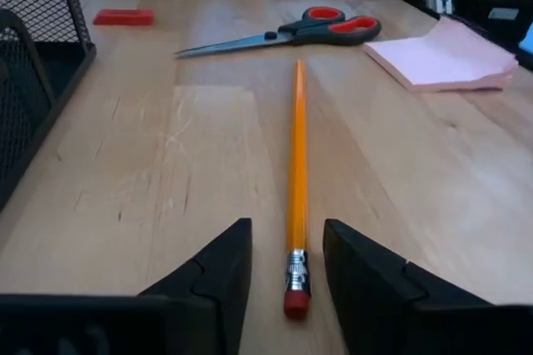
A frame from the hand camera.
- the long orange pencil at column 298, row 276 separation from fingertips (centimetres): 1.5
